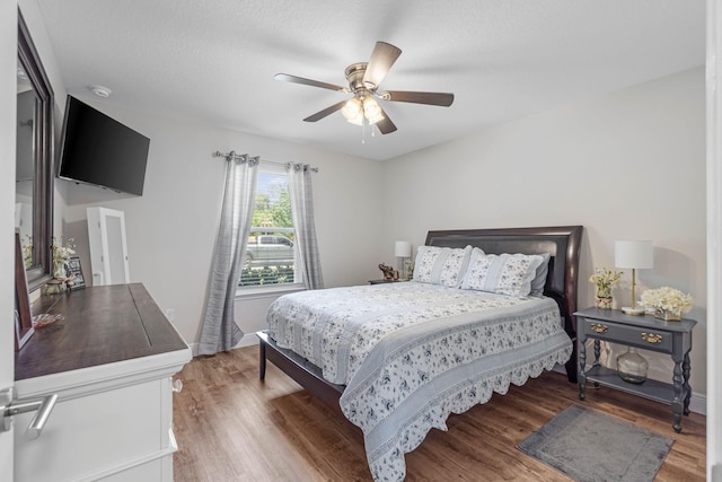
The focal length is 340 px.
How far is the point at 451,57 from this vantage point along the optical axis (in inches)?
94.9

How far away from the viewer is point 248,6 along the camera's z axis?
192 centimetres

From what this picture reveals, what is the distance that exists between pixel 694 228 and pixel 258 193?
14.1 ft

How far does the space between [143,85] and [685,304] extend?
4540 millimetres

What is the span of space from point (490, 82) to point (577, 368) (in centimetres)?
265

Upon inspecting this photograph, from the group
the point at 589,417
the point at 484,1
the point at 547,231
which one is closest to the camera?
the point at 484,1

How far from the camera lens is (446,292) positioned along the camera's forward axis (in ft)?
10.4

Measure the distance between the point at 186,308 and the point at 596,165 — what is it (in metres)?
4.42

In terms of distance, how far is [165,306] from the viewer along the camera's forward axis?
143 inches

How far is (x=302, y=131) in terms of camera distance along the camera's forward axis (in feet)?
13.2

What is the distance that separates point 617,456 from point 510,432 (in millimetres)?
586

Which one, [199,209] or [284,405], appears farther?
[199,209]

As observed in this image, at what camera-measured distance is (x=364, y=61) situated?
7.97 feet

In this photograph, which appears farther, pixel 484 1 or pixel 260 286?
pixel 260 286

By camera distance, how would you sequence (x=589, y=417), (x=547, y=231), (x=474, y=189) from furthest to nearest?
(x=474, y=189) → (x=547, y=231) → (x=589, y=417)

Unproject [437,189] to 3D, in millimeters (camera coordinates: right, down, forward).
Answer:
(1042, -710, 4590)

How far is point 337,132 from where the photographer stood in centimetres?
406

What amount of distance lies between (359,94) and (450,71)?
2.54 ft

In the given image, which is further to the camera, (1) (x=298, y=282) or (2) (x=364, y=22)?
(1) (x=298, y=282)

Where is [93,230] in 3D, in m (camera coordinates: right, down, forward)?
(-2.40, -0.09, 3.01)

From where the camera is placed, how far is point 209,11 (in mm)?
1966

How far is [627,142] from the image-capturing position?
2918 millimetres

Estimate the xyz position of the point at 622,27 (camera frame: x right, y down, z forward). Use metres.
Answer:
(1.62, -1.32, 2.08)
